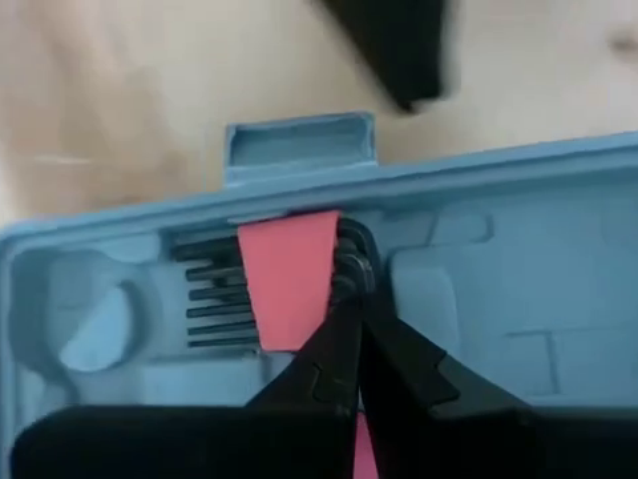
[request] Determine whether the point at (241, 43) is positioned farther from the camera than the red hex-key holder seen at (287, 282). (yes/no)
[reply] yes
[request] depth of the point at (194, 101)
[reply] ~14.3 cm
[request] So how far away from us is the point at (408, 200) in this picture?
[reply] ~11.5 cm
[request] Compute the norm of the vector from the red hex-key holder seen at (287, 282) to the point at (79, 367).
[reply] ~7.3 cm
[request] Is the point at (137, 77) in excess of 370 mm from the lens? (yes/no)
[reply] no
